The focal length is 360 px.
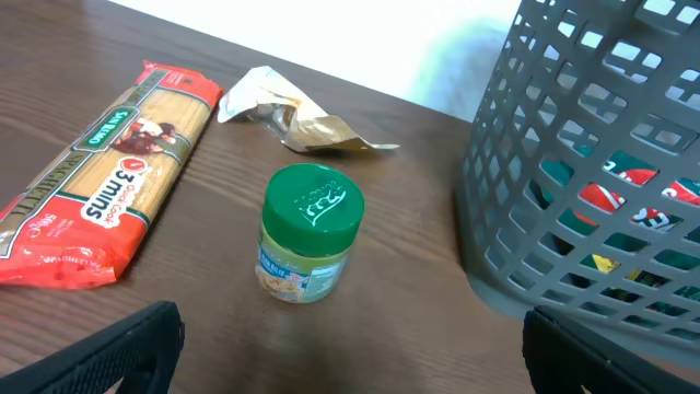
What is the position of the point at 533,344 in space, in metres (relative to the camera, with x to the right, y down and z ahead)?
(0.046, 0.037, 0.090)

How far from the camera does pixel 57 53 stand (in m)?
0.432

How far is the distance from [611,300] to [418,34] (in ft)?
1.455

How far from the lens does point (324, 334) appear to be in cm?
25.3

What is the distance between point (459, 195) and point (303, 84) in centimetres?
30.3

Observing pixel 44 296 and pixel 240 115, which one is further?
pixel 240 115

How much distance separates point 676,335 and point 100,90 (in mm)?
609

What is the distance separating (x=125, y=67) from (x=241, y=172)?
9.60 inches

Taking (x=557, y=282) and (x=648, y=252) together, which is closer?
(x=648, y=252)

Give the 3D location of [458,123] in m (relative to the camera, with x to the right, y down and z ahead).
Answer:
(0.178, -0.125, 0.594)

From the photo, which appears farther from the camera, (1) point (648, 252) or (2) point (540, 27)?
(2) point (540, 27)

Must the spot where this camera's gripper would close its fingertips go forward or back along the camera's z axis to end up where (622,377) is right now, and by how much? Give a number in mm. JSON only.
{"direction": "back", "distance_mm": 35}

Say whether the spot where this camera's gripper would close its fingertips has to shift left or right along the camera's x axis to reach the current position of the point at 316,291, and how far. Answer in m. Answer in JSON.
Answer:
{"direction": "left", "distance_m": 0.025}

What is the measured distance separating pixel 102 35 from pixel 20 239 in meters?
0.410

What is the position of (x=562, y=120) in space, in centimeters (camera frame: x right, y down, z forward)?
(12.8, -4.7, 21.5)

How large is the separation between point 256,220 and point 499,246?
203mm

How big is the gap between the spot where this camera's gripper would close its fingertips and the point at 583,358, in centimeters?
5.3

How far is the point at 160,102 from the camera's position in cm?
36.1

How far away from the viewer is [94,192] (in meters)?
0.254

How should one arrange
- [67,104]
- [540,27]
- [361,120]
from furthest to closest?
1. [361,120]
2. [67,104]
3. [540,27]

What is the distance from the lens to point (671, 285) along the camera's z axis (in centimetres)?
23.7

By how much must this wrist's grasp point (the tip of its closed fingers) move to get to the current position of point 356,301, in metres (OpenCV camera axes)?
(0.004, 0.048, 0.185)

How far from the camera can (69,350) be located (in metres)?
0.066

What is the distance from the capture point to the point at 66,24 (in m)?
0.492

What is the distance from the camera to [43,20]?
483mm

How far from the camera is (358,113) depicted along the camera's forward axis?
526mm

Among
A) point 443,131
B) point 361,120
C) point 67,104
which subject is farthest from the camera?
point 443,131
